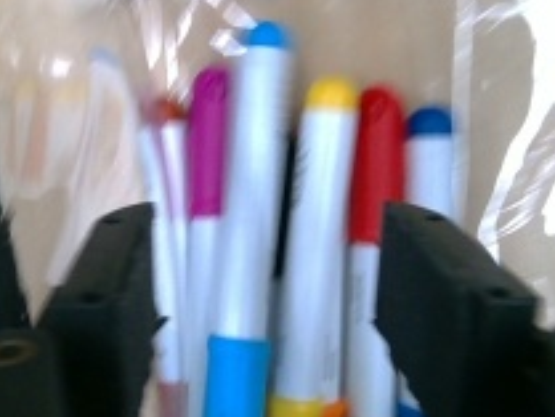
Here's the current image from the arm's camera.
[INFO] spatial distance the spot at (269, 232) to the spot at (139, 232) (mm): 82
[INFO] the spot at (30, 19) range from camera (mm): 186
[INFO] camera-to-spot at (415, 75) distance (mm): 186
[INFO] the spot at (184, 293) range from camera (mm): 176
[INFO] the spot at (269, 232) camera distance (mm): 168
